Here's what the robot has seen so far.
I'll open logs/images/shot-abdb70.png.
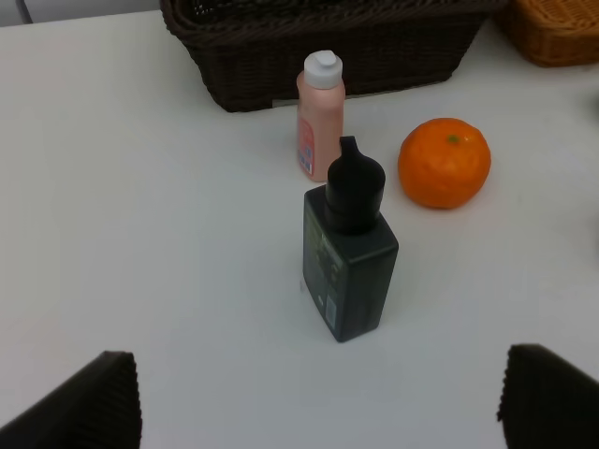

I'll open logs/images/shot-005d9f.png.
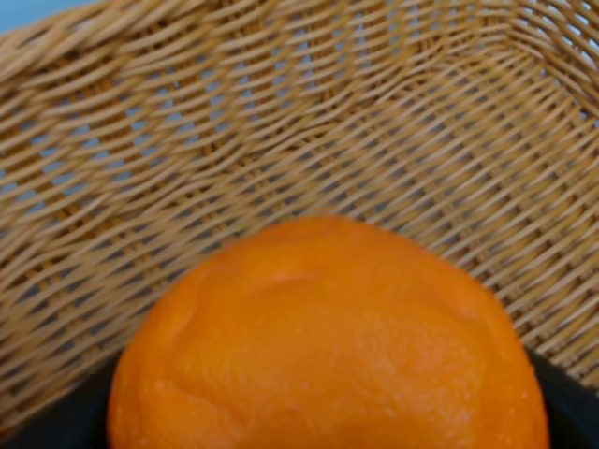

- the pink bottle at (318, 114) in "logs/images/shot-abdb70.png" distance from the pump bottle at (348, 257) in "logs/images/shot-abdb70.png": 16 cm
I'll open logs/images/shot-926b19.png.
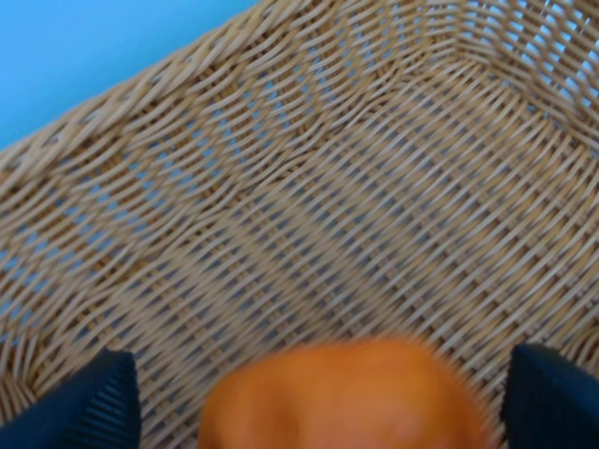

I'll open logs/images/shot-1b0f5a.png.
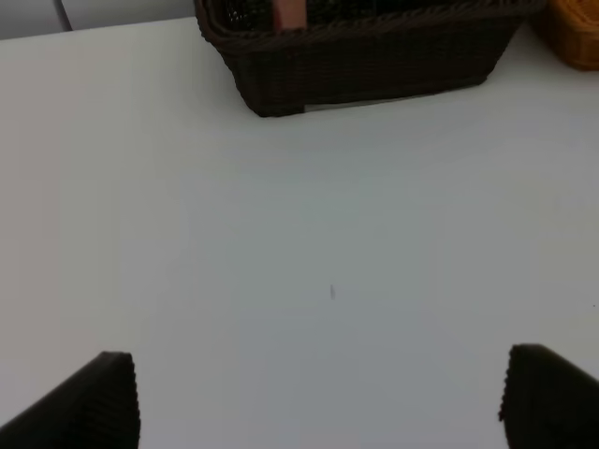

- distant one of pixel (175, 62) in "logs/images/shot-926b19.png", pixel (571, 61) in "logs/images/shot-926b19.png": Pixel (571, 61) in "logs/images/shot-926b19.png"
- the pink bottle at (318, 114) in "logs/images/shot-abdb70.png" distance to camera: 42 cm
